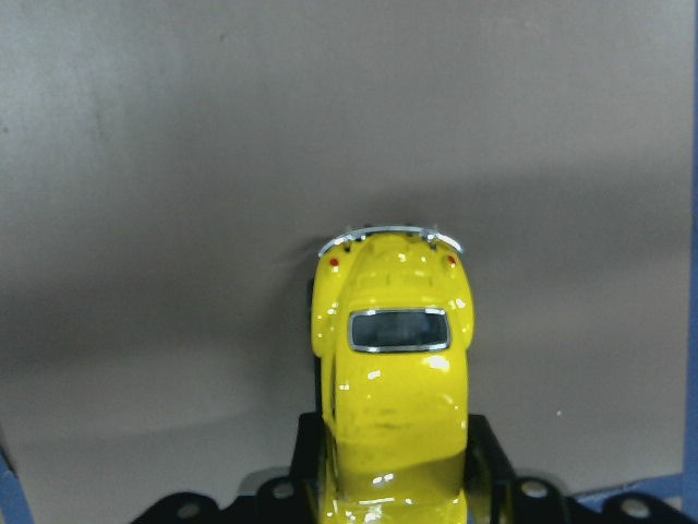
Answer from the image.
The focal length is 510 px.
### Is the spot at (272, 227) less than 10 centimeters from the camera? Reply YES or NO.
NO

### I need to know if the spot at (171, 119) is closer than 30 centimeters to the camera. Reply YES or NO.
YES

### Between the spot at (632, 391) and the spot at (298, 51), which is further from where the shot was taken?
The spot at (632, 391) is more distant.

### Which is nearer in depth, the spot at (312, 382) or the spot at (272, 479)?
The spot at (272, 479).

